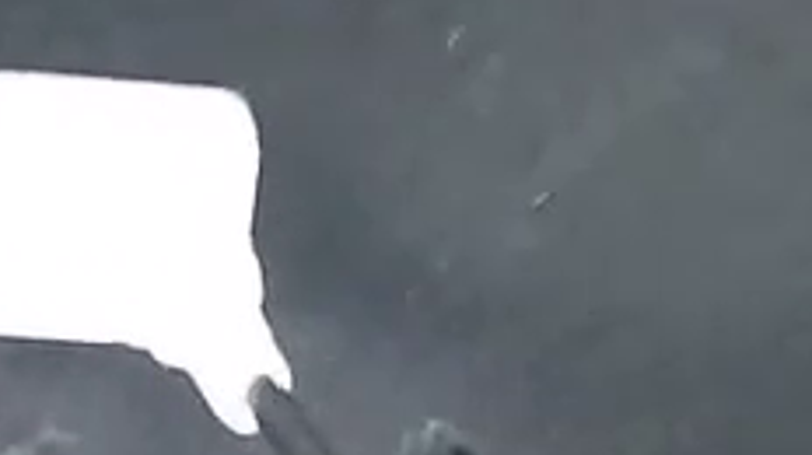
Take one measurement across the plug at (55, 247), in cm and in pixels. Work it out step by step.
Real size ~ 3.5 cm
Edge pixels: (26, 338), (110, 81)
Apparent size = sqrt((110 - 26)**2 + (338 - 81)**2) = 270 px
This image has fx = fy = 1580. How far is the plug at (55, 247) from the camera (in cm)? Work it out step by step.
Distance from the camera = focal length * real size / apparent size = 1580 * 3.5 / 270 = 20.5 cm
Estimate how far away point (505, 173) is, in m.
0.22
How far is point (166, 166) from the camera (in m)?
0.20
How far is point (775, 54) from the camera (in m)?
0.22
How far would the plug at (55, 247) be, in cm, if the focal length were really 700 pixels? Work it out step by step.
Distance from the camera = focal length * real size / apparent size = 700 * 3.5 / 270 = 9.1 cm
